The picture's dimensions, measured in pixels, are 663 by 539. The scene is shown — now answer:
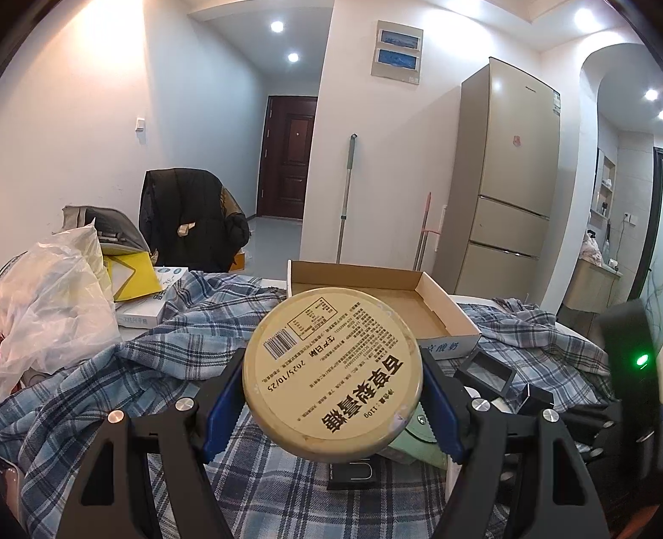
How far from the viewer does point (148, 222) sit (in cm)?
113.6

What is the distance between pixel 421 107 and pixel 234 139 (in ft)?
8.204

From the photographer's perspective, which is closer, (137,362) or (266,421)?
(266,421)

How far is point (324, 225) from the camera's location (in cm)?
172.3

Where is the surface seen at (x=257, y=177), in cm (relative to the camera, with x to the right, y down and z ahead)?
(-124.9, -155.8, 411.5)

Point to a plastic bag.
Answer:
(47,301)

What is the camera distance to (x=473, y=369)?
0.283 meters

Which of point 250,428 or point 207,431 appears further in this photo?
point 250,428

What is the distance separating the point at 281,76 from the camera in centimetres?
331.7

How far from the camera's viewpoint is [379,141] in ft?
4.962

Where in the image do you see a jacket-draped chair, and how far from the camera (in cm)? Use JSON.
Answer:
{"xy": [188, 216], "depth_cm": 123.1}

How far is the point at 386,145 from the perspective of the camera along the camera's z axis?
4.969ft

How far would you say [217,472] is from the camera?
134 mm

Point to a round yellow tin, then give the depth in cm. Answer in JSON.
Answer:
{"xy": [332, 369], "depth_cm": 8.5}

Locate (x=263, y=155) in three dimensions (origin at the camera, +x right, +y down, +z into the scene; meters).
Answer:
(-1.147, -1.938, 4.021)

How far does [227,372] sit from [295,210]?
437.0cm

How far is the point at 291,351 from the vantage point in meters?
0.089

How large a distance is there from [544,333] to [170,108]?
2536 millimetres

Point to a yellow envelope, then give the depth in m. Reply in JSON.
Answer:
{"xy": [128, 276], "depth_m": 0.317}

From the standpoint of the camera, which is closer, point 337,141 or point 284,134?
point 337,141

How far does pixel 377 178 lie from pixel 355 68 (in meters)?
0.794
